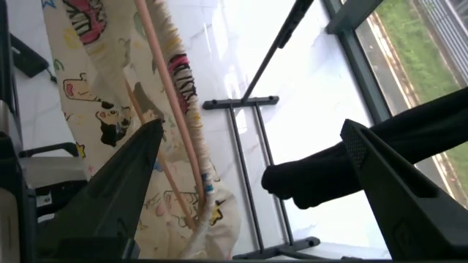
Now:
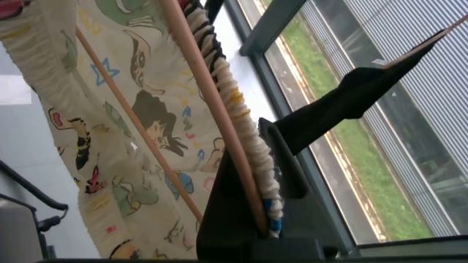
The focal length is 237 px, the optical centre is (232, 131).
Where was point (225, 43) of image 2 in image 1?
[310, 20]
